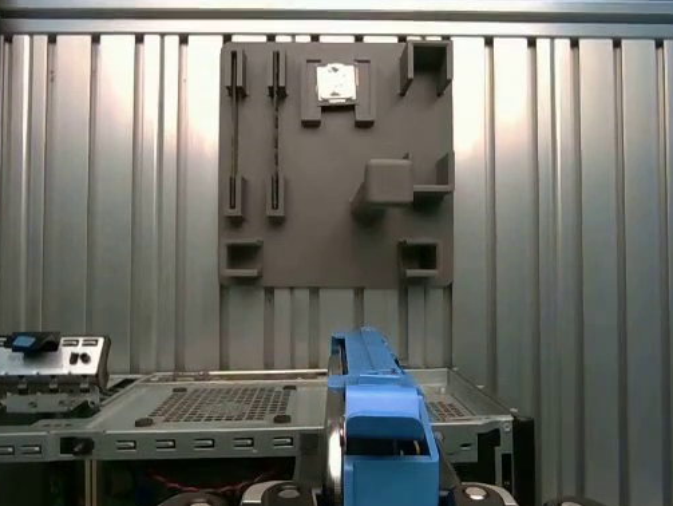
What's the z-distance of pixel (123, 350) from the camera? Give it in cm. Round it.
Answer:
Pixel (123, 350) sits about 46 centimetres away.
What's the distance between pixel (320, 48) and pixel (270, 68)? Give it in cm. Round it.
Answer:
Best guess: 5 centimetres.
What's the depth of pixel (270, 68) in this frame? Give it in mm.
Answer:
465 millimetres from the camera.
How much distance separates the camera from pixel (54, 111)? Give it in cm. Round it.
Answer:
The depth is 47 centimetres.
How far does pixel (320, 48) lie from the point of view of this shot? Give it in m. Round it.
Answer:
Approximately 0.47 metres.
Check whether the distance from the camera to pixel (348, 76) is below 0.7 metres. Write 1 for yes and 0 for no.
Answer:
1
